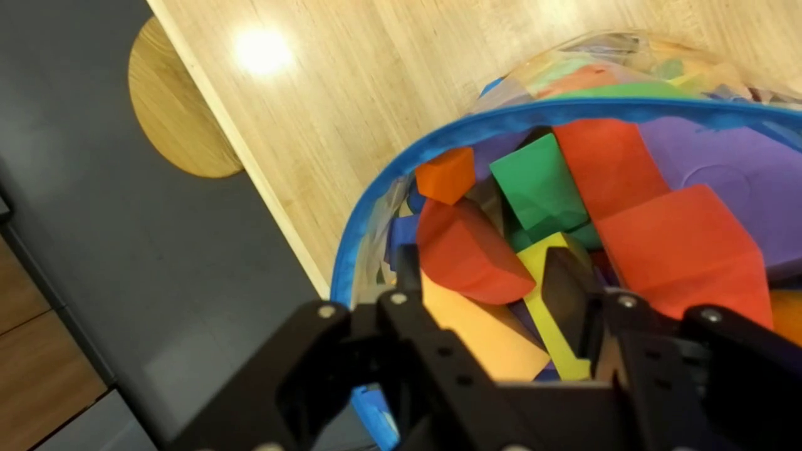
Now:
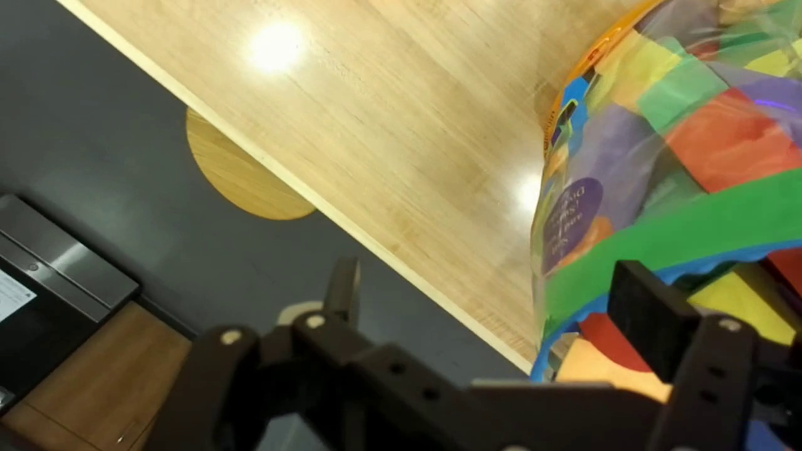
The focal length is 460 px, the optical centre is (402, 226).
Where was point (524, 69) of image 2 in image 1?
[459, 66]
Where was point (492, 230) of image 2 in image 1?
hidden
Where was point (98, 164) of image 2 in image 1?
[24, 70]
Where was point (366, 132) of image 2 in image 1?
[301, 75]
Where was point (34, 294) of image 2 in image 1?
out of view
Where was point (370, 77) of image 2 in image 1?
[323, 24]
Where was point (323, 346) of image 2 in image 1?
on the gripper
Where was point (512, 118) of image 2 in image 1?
[435, 108]
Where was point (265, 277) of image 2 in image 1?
[154, 251]
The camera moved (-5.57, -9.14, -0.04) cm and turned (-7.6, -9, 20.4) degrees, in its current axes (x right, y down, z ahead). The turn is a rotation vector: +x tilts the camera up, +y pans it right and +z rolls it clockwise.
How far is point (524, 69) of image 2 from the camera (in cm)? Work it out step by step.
Same point in image 1: (459, 66)
Lens distortion: small
Without the rotation = (459, 66) rotated by (7.6, 9, -20.4) degrees = (462, -34)
Disparity in y = -34 - 69 = -103 px
Pixels from centre = -34 - 226 = -260 px
Depth = (focal length · move down - pixels from centre · move ahead) / disparity = (460 · (-9.14) - (-260) · (-0.04)) / (-103) = (-4204.4 - 10.4) / (-103) = -4214.8 / (-103) = 40.9 cm
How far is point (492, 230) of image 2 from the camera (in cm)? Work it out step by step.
Same point in image 1: hidden, so can't triangulate
Estimated depth ≈ 50.9 cm
